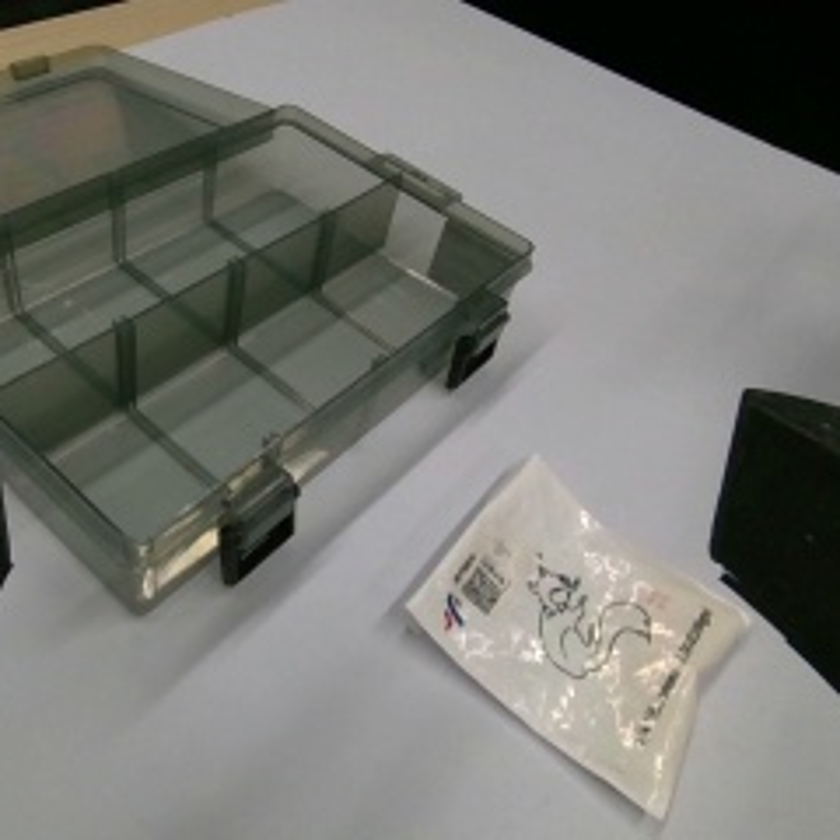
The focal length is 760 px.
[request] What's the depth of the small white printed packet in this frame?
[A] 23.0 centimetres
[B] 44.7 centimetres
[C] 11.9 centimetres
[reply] A
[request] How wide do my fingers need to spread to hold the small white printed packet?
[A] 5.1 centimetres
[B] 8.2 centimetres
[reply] B
